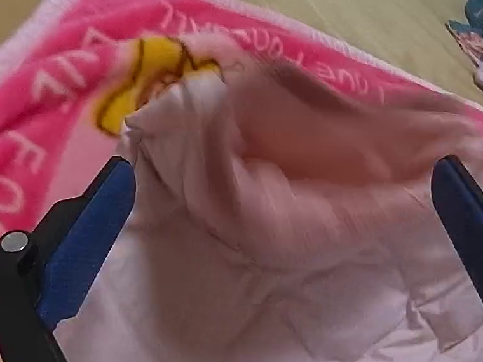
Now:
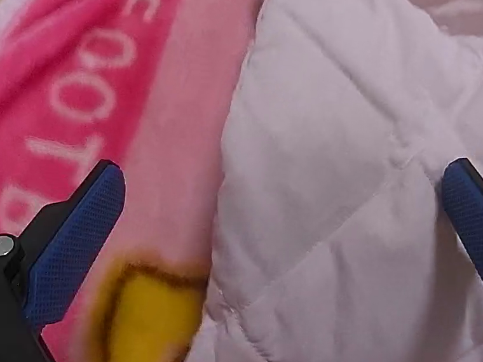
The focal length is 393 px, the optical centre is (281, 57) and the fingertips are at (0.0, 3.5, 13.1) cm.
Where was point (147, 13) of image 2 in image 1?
[33, 165]
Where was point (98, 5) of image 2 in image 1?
out of view
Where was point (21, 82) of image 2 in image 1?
out of view
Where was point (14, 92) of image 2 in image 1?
out of view
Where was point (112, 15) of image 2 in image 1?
[7, 163]
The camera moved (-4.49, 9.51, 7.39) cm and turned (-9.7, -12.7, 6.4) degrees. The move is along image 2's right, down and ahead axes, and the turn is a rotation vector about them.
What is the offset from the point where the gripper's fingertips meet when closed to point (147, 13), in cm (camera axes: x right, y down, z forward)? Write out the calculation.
Match in image 1: (33, 165)
Lens distortion: too large to triangulate
Depth: about 27.0 cm
Right of the camera: about -9.6 cm
Down from the camera: about -3.2 cm
From the fingertips = (right, down, depth) - fingertips = (-9.6, -3.2, 27.0) - (0.0, 3.5, 13.1) = (-9.6, -6.7, 13.9) cm
Is that point where the fingertips would close? no
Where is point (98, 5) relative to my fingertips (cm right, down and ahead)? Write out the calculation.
Match in image 1: out of view, so can't triangulate
Depth: about 25.5 cm
Right of the camera: about -12.9 cm
Down from the camera: about -3.7 cm
From the fingertips = (right, down, depth) - fingertips = (-12.9, -3.7, 25.5) - (0.0, 3.5, 13.1) = (-12.9, -7.2, 12.4) cm
Is that point where the fingertips would close? no
